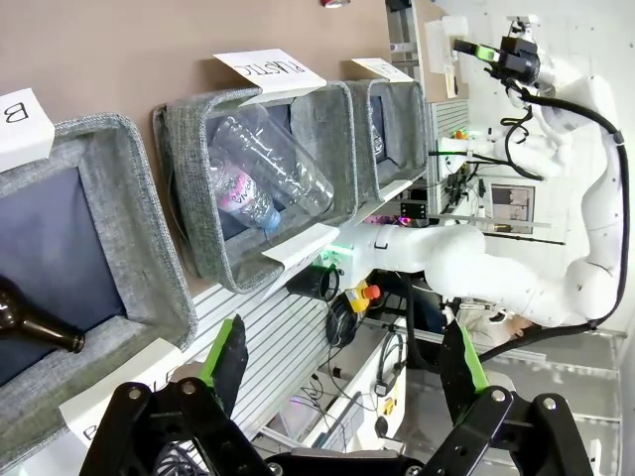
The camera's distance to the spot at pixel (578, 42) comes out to 156 centimeters.
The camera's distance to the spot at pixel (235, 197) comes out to 42 centimeters.
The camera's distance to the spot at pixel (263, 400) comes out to 72 centimeters.
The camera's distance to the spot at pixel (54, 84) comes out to 28 centimeters.
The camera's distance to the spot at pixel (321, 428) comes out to 88 centimeters.
